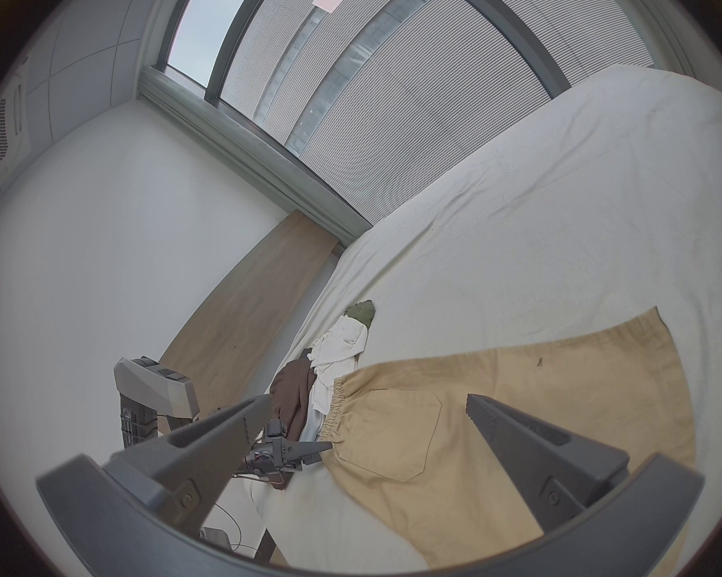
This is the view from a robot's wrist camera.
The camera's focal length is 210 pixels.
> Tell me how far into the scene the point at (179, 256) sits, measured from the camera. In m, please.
0.910
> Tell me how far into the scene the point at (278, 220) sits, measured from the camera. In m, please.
1.389
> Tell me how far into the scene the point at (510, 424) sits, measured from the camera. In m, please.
0.058
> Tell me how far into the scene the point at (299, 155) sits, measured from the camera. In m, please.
1.255
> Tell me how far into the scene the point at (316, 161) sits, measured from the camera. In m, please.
1.253
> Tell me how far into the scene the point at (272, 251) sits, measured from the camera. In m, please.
1.196
